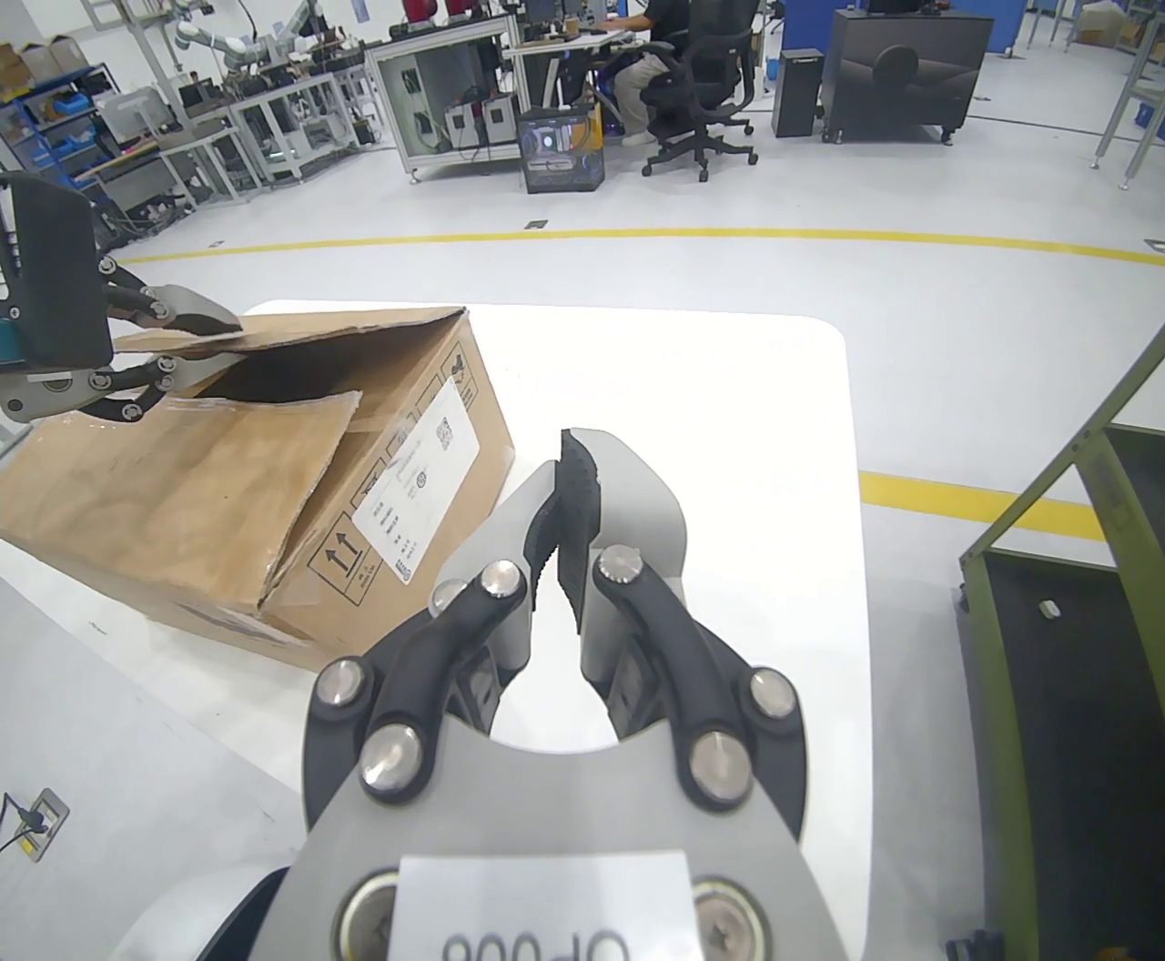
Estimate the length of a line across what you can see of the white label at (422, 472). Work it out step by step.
True size ~ 12.1 cm
Opposite edges: (379, 553), (461, 401)
Size in the image = sqrt((461 - 379)**2 + (553 - 401)**2) = 173 px
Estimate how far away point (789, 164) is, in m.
2.377
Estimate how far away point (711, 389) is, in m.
0.456
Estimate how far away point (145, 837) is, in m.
0.776
